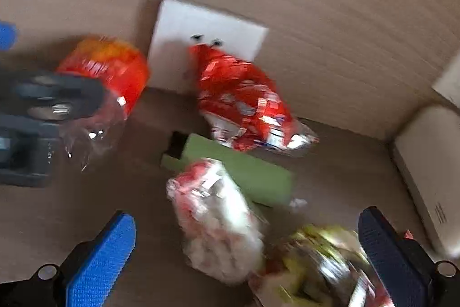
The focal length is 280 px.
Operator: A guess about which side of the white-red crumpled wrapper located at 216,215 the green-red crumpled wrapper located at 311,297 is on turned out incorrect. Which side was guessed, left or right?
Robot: left
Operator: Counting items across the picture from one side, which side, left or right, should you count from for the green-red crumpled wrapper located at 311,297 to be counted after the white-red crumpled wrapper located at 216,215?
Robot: left
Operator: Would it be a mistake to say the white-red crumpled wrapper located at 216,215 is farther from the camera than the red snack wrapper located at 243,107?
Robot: yes
